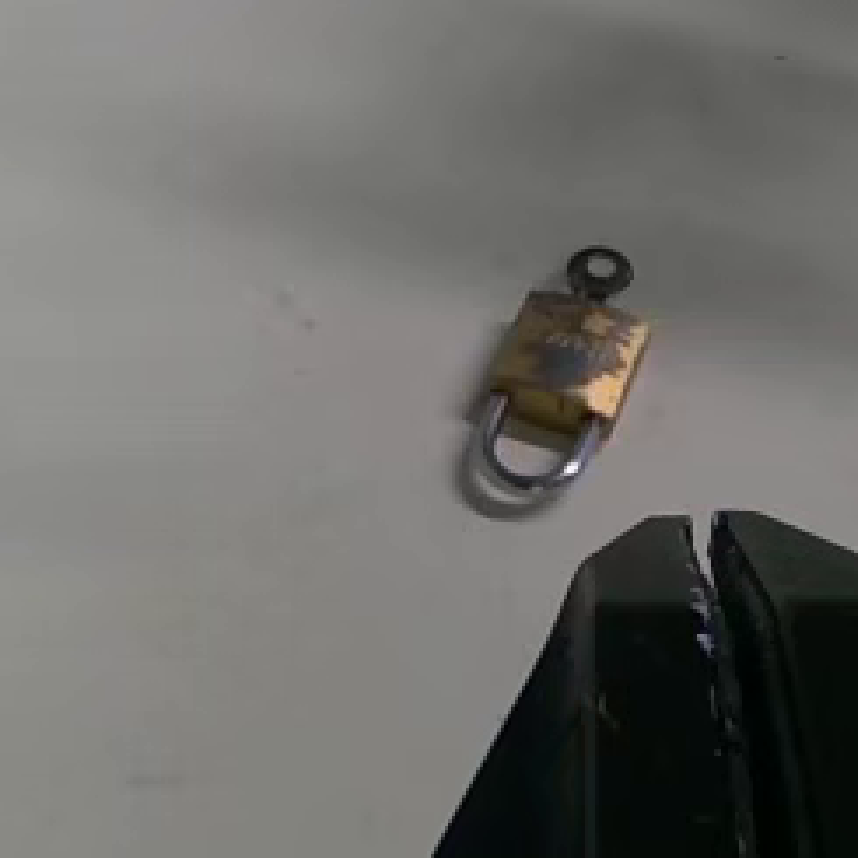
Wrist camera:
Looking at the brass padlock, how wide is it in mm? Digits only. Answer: 22
